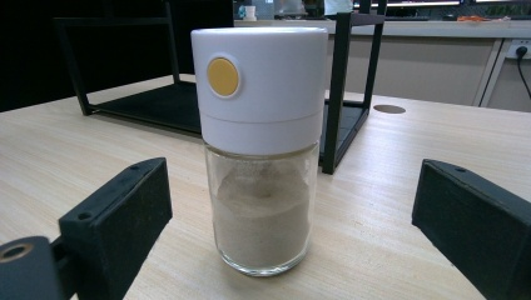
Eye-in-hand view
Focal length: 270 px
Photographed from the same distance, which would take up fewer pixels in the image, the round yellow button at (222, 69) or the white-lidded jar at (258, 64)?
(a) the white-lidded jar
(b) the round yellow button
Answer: (b) the round yellow button
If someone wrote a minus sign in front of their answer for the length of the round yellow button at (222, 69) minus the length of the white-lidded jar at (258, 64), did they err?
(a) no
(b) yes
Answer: (a) no
